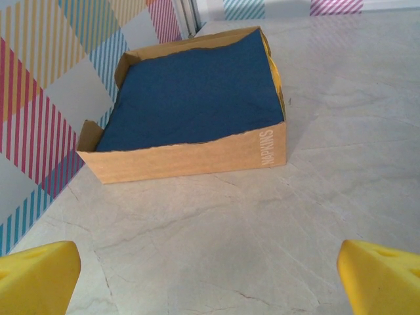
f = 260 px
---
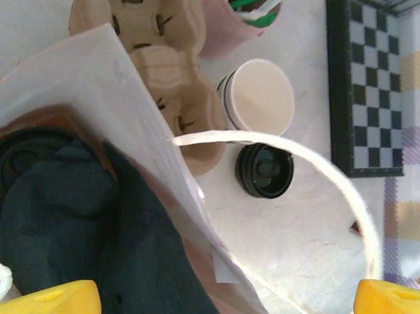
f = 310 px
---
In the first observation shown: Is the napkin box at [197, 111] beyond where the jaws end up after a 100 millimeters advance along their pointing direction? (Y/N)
Y.

